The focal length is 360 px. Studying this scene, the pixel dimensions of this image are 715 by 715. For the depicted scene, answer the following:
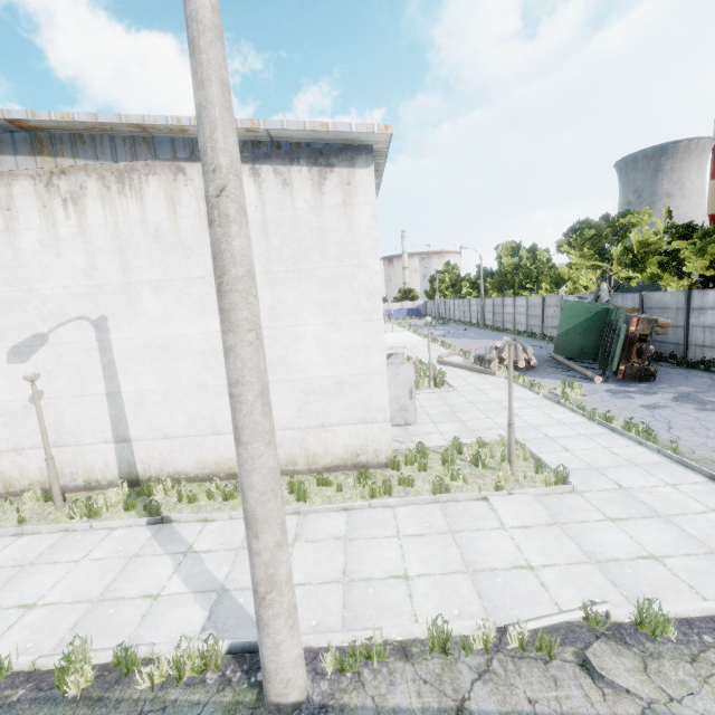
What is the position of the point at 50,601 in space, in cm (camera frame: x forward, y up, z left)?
(578, -395, 496)

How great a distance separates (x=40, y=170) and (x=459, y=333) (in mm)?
38213

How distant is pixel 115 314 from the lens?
8.80 m

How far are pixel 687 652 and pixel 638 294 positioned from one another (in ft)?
75.0

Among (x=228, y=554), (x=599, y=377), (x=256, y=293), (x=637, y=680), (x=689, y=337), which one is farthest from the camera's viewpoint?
(x=689, y=337)

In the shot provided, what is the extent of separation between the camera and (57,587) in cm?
608

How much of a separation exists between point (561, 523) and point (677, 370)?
52.4 ft

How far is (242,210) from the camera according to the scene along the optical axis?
129 inches

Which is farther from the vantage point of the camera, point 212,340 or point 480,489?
point 212,340

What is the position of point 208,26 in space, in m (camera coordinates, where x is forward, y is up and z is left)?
(3.00, 2.78, 1.25)

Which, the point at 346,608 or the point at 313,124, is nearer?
the point at 346,608

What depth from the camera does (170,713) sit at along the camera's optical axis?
13.2 ft

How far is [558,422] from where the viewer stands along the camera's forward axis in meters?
11.8

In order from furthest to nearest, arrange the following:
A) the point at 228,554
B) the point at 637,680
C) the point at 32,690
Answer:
1. the point at 228,554
2. the point at 32,690
3. the point at 637,680

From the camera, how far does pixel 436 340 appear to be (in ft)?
115

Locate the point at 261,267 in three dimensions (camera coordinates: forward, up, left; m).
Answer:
(8.68, 2.18, 2.32)

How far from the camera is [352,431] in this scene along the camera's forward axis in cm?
934

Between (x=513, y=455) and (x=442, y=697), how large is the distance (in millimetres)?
5557

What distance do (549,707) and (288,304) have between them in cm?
803

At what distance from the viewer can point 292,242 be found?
28.2ft

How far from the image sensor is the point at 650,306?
20.8m

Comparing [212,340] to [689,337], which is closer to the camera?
[212,340]

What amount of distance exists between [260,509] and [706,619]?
233 inches
